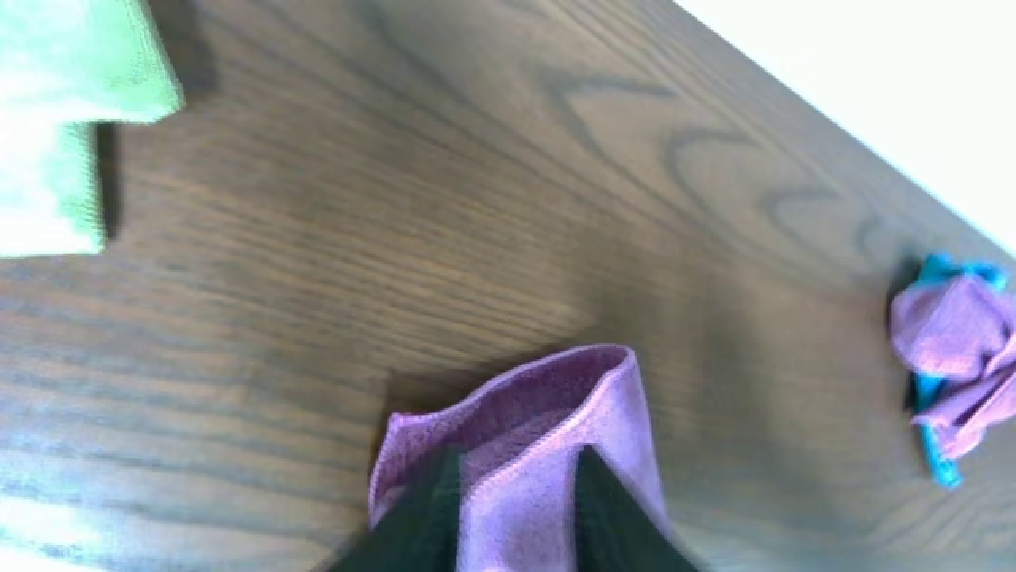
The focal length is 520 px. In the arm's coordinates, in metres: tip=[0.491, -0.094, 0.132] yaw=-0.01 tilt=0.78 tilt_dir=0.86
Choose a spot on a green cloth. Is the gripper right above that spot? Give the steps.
Green cloth: pixel (86, 72)
Going straight down, the gripper lands at: (326, 397)
Error right in the picture ≈ -0.080 m
Error up in the picture ≈ 0.098 m
Picture right, in the arm's axes = (cos(yaw), sin(yaw)) = (cos(-0.01), sin(-0.01)) = (1.000, -0.010)
Picture up, in the arm's axes = (-sin(yaw), cos(yaw)) = (0.010, 1.000)
Move = error right · picture right + error up · picture up = -0.080 · (1.000, -0.010) + 0.098 · (0.010, 1.000) = (-0.079, 0.099) m
Goal = tip + move = (0.491, -0.094) + (-0.079, 0.099) = (0.412, 0.005) m
Distance to move = √((-0.079)² + 0.099²) = 0.127 m
Lined up (within 0.02 m)? 0.127 ≥ 0.02, so no
